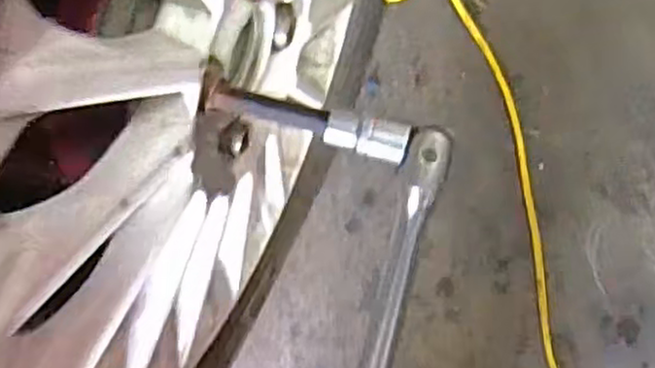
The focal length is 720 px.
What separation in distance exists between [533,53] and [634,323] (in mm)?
245

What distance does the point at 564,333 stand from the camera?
0.636 metres

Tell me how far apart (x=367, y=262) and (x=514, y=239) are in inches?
5.10

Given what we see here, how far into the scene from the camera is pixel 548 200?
2.066 ft

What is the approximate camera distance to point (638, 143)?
62.2 cm

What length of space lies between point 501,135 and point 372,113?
11.5 cm

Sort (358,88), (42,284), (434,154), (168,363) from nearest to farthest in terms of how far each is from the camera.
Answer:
(42,284), (434,154), (168,363), (358,88)

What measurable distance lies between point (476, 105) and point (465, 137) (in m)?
0.030

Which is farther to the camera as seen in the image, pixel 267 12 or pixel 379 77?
pixel 379 77

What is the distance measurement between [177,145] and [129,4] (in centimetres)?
6.9

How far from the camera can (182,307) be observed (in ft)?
1.438

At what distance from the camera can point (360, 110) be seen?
652 millimetres

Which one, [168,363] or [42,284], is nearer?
[42,284]

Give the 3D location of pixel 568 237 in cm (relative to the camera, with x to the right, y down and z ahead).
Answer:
(20.7, 4.5, 63.1)

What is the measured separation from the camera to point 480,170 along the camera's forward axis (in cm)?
63.6

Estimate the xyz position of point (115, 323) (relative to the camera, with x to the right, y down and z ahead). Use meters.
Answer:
(-0.094, 0.061, 0.323)

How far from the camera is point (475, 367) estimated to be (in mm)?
650

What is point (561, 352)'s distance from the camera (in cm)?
63.8

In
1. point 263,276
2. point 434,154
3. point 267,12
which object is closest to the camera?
point 434,154

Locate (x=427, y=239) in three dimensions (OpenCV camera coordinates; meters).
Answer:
(0.088, 0.048, 0.647)

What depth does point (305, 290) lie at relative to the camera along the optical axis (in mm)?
663

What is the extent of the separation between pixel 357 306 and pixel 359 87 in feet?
0.644

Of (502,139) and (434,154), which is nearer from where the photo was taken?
(434,154)
